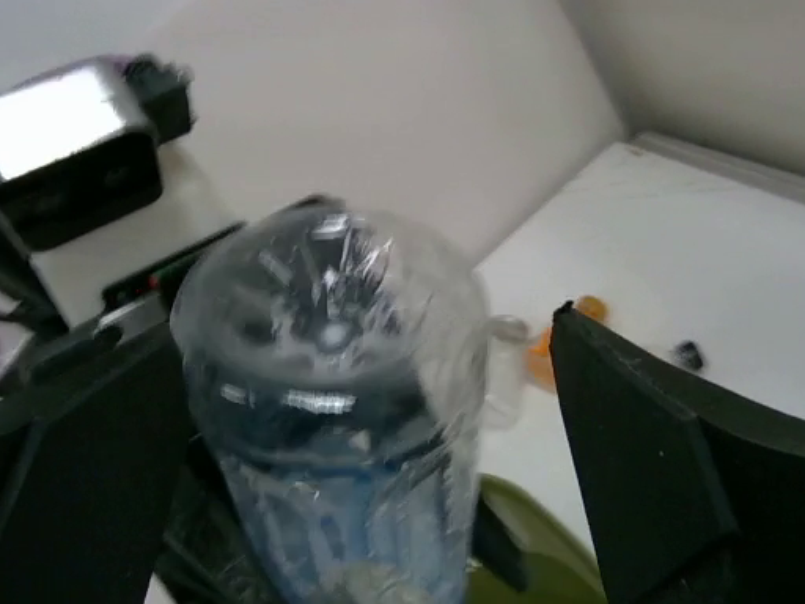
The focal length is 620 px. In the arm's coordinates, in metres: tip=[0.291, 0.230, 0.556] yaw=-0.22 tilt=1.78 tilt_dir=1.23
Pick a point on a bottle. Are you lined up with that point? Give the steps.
Bottle: pixel (321, 357)
Going straight down, the gripper lands: below the picture
Gap right in the picture ≈ -0.002 m
Gap up in the picture ≈ -0.023 m (measured in the arm's xy plane; from this camera angle, the point appears above the landing spot)
Picture right, in the arm's axes = (cos(yaw), sin(yaw)) = (cos(-0.22), sin(-0.22)) = (0.976, -0.218)
Picture up, in the arm's axes = (-sin(yaw), cos(yaw)) = (0.218, 0.976)
Move = gap right · picture right + gap up · picture up = -0.002 · (0.976, -0.218) + (-0.023) · (0.218, 0.976) = (-0.007, -0.022) m
Goal = tip + move = (0.291, 0.230) + (-0.007, -0.022) = (0.284, 0.208) m
Length of the move = √((-0.007)² + (-0.022)²) = 0.023 m
Lined up (within 0.02 m)? 0.023 ≥ 0.02, so no
